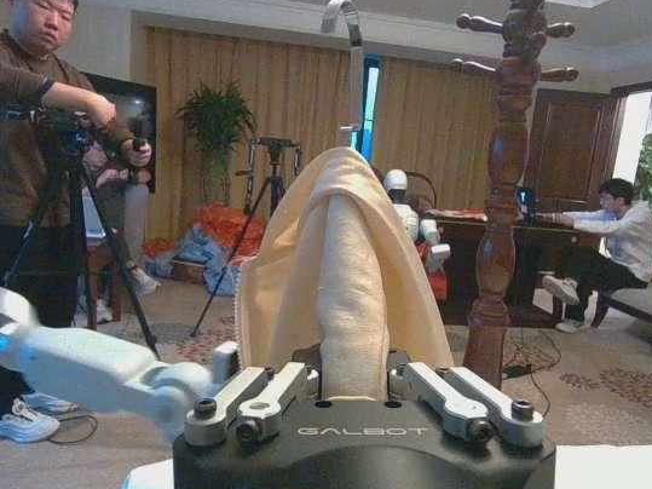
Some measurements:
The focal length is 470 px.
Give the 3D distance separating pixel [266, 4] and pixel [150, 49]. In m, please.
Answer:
1.22
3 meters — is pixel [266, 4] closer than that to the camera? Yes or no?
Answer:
no
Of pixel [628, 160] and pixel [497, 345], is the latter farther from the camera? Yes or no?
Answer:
no
